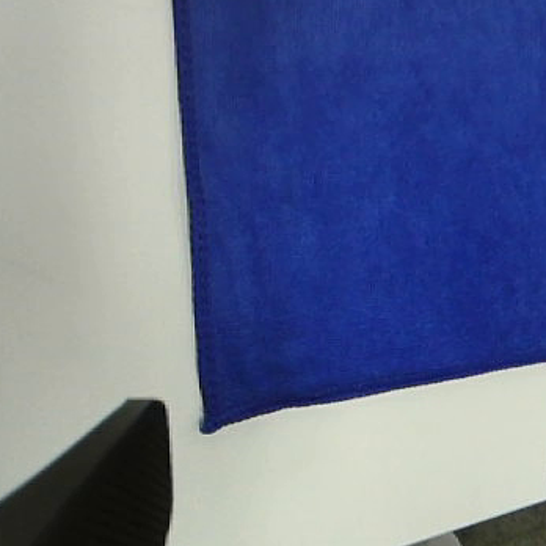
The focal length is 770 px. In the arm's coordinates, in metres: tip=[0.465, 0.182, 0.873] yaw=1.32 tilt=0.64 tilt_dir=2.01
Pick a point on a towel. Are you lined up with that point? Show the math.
Towel: pixel (477, 145)
Where the gripper would land if lowered vertically: (130, 358)
Offset right in the picture ≈ 0.142 m
Offset up in the picture ≈ 0.081 m
Picture right, in the arm's axes = (cos(yaw), sin(yaw)) = (cos(1.32), sin(1.32)) = (0.248, 0.969)
Picture up, in the arm's axes = (-sin(yaw), cos(yaw)) = (-0.969, 0.248)
Move = offset right × picture right + offset up × picture up = 0.142 × (0.248, 0.969) + 0.081 × (-0.969, 0.248) = (-0.043, 0.158) m
Goal = tip + move = (0.465, 0.182) + (-0.043, 0.158) = (0.422, 0.340) m
Distance to move = √((-0.043)² + 0.158²) = 0.164 m
Lined up (within 0.02 m)? 0.164 ≥ 0.02, so no
